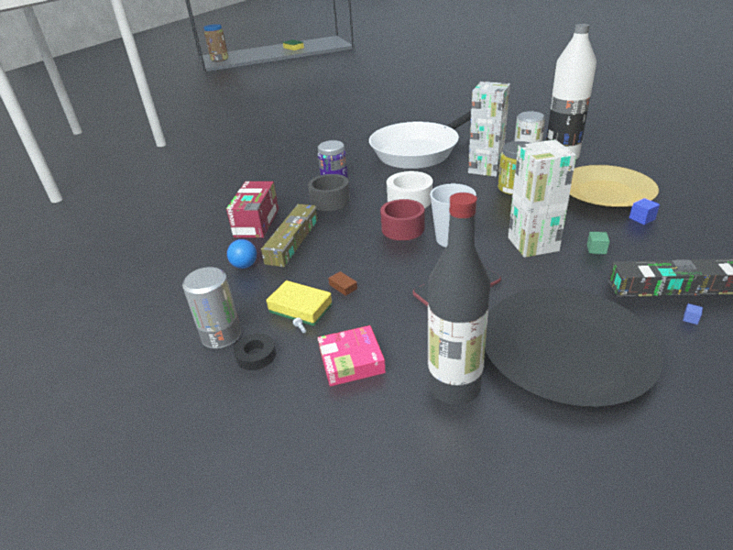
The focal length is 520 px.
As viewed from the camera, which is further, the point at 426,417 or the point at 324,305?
the point at 324,305

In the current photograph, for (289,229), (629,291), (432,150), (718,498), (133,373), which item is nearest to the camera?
(718,498)

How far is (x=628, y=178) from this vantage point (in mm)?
1206

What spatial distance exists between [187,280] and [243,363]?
15.4 centimetres

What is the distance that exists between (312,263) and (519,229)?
40.6 centimetres

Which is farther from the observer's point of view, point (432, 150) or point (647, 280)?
point (432, 150)

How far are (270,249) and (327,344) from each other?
0.961 feet

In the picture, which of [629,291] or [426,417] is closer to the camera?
[426,417]

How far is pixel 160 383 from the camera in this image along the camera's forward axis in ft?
2.608

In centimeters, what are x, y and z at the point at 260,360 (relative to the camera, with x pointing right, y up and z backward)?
(-16.2, -13.1, -79.7)

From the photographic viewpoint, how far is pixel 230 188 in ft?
4.375

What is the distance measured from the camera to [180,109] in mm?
1896

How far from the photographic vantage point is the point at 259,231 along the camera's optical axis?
111.4cm

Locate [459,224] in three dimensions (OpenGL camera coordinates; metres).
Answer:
(0.104, 0.057, -0.583)

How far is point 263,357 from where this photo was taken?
0.798m

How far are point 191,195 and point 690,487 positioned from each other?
1.173m

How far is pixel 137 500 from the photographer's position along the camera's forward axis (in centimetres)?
63.9

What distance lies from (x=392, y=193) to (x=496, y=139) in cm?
29.0

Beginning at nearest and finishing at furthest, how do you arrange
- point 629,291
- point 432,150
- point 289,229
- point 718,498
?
point 718,498 → point 629,291 → point 289,229 → point 432,150

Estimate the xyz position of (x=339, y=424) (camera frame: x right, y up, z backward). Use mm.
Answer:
(-37, -204, -710)

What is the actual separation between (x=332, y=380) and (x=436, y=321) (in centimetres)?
20.0

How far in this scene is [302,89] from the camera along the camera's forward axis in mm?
1997

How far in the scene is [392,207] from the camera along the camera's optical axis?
1120 millimetres
